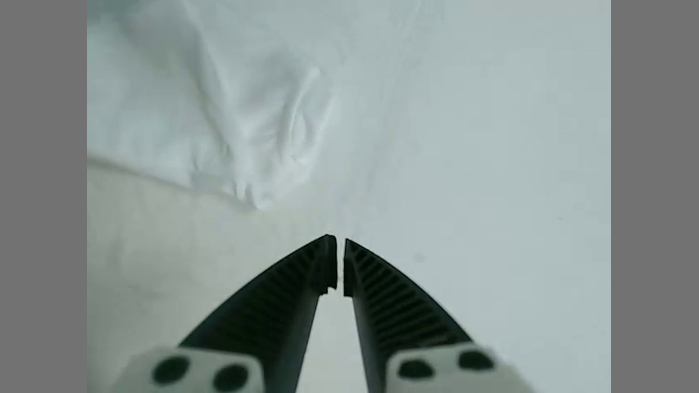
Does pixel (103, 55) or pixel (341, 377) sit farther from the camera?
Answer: pixel (341, 377)
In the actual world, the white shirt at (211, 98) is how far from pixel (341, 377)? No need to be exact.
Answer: approx. 0.22 meters
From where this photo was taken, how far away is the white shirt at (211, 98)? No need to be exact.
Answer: approx. 0.23 meters
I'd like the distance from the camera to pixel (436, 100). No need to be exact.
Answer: approx. 0.26 meters
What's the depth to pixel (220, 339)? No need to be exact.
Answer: approx. 0.08 meters
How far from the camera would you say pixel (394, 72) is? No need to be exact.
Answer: approx. 0.25 meters
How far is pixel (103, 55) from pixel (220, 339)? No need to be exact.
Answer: approx. 0.22 meters
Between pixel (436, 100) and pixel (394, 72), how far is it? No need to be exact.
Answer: approx. 0.04 meters
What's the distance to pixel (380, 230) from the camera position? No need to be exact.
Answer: approx. 0.26 meters
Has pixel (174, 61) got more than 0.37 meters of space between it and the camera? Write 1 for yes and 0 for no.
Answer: 0
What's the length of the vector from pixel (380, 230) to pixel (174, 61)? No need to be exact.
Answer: approx. 0.17 meters
